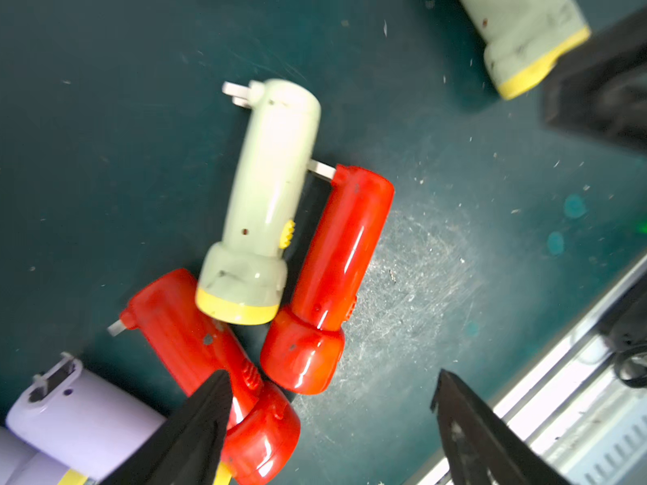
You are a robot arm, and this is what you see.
[request] Where along the depth axis is the point at x=342, y=237, counting from the camera? In centimetres, please. Leave out the unit.
[reply] 14.8
[request] The point at x=396, y=213 or the point at x=267, y=224: which one is nearer the camera?
[reply] point at x=267, y=224
[request] Checking: how far is the point at x=96, y=464 from my camera right now? In centimetres, please. Leave out the unit.
[reply] 15.6
[request] Need depth of the point at x=531, y=83 from the camera. In centimetres, please. Leave out the unit.
[reply] 14.9
[request] Looking at this photo, what's the depth of the point at x=582, y=305? In centimetres, please. Leave out the unit.
[reply] 20.5
[request] What's the as-the-crow-flies distance from the point at x=267, y=224 to the point at x=396, y=213? In centimetres, please. Leave out the unit.
[reply] 9.0
[request] Camera-to-point at x=343, y=398 range? In centimetres, please. Leave out the unit.
[reply] 20.1
